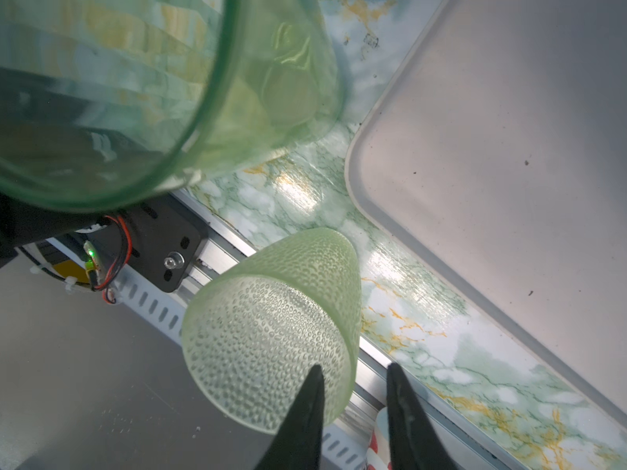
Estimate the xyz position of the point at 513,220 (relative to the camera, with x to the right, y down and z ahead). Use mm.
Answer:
(130, -9, 153)

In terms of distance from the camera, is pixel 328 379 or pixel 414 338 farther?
pixel 414 338

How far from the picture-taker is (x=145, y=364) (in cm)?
29.3

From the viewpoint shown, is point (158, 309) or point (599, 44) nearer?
point (599, 44)

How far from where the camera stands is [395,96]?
0.504ft

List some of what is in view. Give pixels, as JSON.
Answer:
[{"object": "tall green glass", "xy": [119, 101]}, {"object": "dimpled pale green glass", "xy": [258, 346]}]

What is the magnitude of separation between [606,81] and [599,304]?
13.1 centimetres

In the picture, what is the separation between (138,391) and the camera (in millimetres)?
307

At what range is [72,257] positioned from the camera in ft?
0.911

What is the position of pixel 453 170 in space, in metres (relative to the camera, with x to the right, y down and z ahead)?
(0.090, -0.038, 0.156)

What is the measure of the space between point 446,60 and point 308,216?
5.01 inches

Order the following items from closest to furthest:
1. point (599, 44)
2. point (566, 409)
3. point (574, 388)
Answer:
point (599, 44), point (574, 388), point (566, 409)

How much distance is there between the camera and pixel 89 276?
0.245 meters

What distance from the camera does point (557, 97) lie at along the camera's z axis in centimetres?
12.8

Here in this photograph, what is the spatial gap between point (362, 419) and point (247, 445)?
12.9cm

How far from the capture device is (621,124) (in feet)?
0.399

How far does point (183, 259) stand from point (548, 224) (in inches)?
10.39

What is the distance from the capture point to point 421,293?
18.9cm
